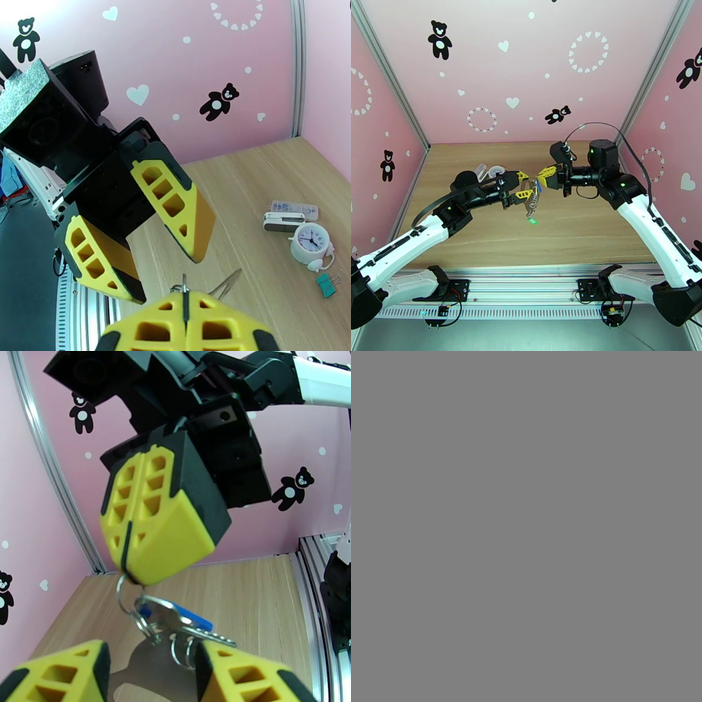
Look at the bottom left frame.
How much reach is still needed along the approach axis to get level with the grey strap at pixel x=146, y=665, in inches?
8.5 in.

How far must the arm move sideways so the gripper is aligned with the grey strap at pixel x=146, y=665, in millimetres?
Left 13 mm.

